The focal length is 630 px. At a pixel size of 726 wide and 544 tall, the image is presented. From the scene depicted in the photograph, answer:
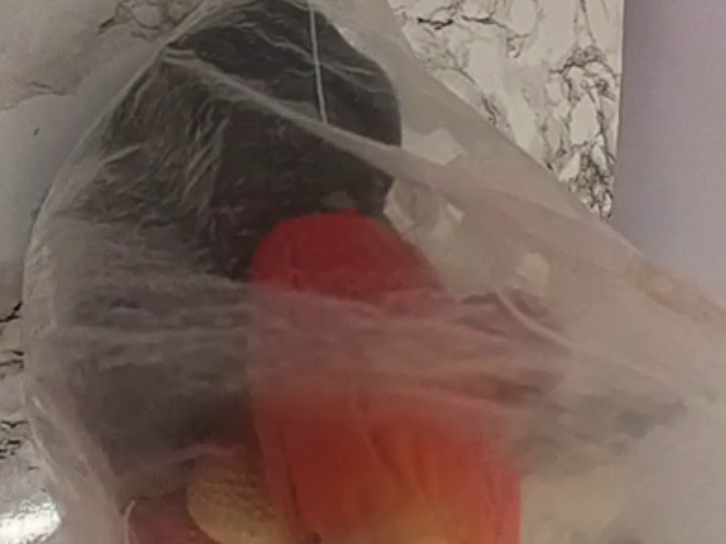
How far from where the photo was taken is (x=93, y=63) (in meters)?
0.193

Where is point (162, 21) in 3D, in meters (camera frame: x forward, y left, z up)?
(0.208, 0.075, 0.089)

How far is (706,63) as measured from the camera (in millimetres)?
487

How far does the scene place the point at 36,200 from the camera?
0.188 m

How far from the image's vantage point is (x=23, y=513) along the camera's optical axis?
7.69 inches

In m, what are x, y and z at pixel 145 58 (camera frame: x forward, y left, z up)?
(0.207, 0.080, 0.075)

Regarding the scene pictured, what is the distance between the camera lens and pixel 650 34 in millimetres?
518

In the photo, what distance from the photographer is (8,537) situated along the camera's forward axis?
191 millimetres

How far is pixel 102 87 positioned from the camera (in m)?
0.198

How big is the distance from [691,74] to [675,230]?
148 millimetres

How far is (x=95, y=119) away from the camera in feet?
0.650

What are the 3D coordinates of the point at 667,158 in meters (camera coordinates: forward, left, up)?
(0.526, -0.281, 0.106)

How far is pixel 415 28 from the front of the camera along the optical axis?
1.005 ft
